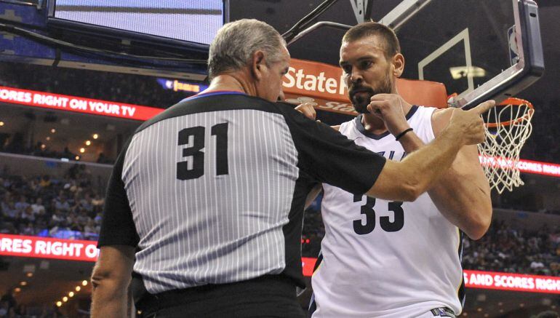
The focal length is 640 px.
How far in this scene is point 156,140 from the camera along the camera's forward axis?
1975 millimetres

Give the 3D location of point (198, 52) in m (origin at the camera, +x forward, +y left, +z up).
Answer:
(4.71, 0.60, 0.79)

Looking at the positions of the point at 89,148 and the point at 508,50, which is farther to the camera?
the point at 89,148

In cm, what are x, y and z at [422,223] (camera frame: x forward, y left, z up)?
(274, -61, -28)

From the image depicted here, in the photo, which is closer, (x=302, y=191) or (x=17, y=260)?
(x=302, y=191)

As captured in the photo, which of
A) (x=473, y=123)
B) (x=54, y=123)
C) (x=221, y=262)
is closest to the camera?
(x=221, y=262)

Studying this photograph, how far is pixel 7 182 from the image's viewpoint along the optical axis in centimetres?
1812

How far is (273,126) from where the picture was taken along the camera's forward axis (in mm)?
1920

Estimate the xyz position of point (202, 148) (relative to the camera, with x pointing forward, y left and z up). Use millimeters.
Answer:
(1886, 229, 32)

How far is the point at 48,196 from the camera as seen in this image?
18062mm

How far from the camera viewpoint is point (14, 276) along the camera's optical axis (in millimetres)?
18922

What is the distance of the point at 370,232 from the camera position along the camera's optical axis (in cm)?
279

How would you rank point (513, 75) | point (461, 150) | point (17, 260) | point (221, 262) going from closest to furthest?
point (221, 262)
point (461, 150)
point (513, 75)
point (17, 260)

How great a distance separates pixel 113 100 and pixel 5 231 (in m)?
6.28

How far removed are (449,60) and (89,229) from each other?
12573mm

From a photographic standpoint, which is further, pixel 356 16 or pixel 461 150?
pixel 356 16

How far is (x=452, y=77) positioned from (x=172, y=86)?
17007 mm

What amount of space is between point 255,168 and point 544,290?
17.5 meters

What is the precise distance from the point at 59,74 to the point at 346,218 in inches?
755

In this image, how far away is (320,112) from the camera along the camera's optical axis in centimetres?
2258

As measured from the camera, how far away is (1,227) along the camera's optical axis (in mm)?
15766

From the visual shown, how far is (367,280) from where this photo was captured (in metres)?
2.70

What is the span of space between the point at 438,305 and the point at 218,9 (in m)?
3.16
